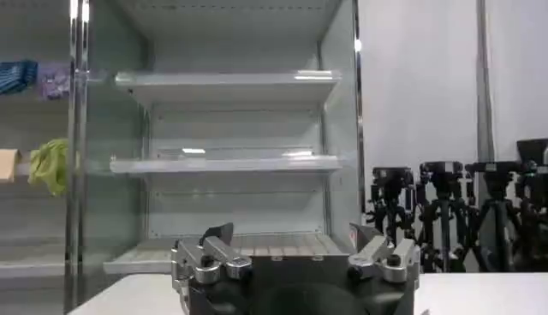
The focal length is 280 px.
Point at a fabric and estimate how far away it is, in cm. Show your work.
Pixel: (8, 154)
Edges: (9, 149), (9, 181)
Apparent size = 181 - 149 = 32 px
True size ~ 13.9 cm
Distance = focal length * true size / apparent size = 280 * 13.9 / 32 = 121.6 cm
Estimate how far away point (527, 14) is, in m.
1.858
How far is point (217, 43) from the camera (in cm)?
154.6
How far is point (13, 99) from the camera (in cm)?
139.5
